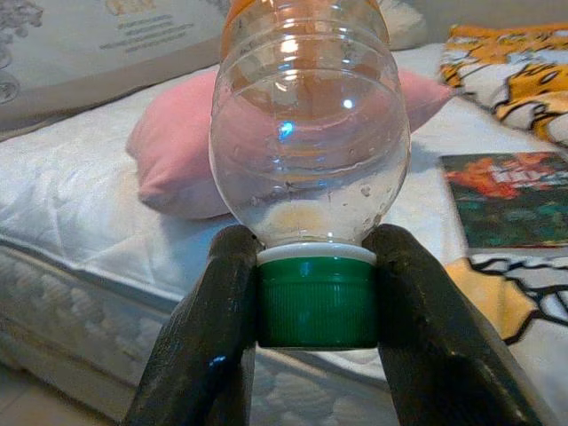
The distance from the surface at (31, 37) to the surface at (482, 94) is 956 mm.
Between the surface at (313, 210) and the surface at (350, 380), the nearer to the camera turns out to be the surface at (313, 210).
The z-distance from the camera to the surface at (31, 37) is 815 mm.
